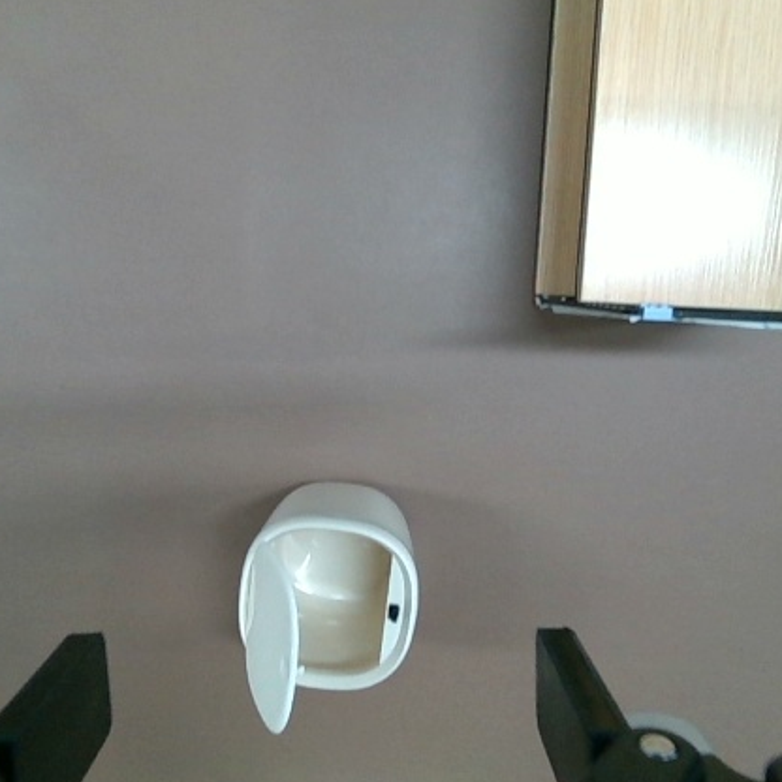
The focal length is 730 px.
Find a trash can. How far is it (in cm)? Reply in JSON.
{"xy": [352, 587], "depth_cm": 59.5}
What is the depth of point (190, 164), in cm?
62.3
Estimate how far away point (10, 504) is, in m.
0.666
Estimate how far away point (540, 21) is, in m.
0.601
